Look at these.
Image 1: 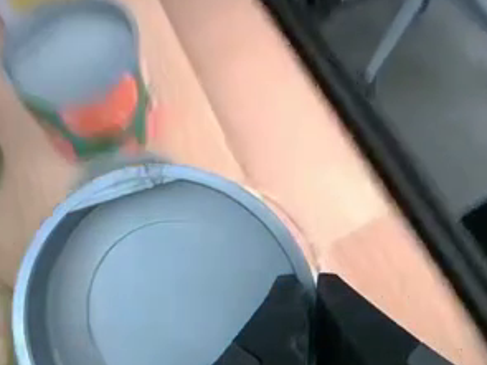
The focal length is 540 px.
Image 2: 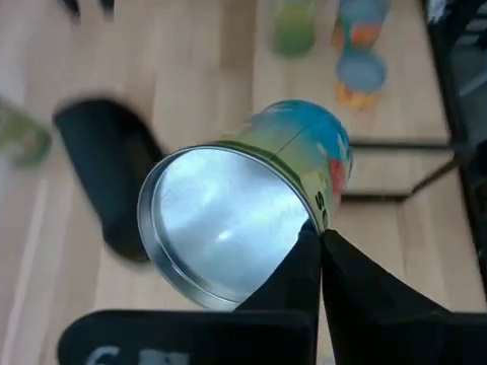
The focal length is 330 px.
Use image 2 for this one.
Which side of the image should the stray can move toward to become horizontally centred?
Left.
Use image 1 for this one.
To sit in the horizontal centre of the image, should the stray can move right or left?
Right.
